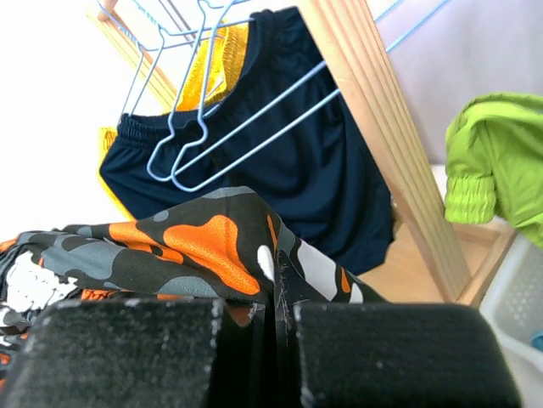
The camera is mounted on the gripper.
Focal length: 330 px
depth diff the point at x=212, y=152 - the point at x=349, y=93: 0.24 m
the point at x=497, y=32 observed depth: 0.44 m
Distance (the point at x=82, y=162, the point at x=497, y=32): 0.85 m
